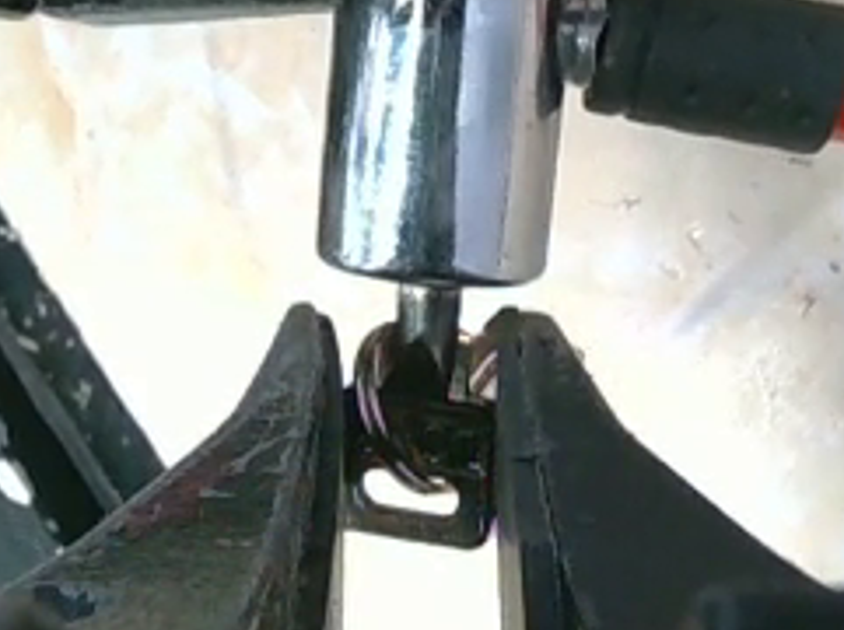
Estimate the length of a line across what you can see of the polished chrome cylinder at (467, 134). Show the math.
Actual size ≈ 2.3 cm
Edge pixels: (330, 134), (558, 134)
Size in the image = 558 - 330 = 228 px
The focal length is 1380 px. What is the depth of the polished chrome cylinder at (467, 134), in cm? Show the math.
Depth = focal length × actual size / size in the image = 1380 × 2.3 / 228 = 13.9 cm
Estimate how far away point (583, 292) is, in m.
0.216
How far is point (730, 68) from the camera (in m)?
0.137
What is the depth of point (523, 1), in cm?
13.3
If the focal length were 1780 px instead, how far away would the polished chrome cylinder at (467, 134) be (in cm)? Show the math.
Depth = focal length × actual size / size in the image = 1780 × 2.3 / 228 = 18.0 cm
